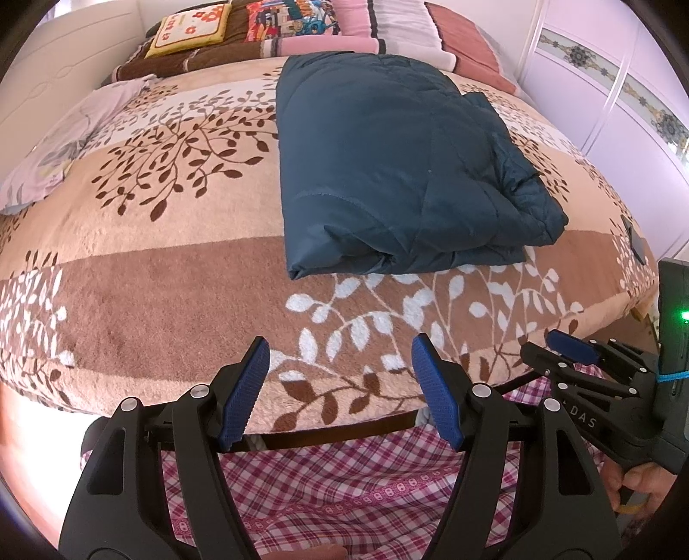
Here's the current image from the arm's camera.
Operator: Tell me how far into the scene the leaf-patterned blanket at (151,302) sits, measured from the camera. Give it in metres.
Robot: 0.204 m or so.
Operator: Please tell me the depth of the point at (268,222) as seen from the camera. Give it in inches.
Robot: The depth is 10.4 in.
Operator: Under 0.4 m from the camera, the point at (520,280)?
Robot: yes
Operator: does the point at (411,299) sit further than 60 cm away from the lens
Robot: no
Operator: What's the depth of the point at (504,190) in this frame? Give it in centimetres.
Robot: Roughly 22.7 cm.
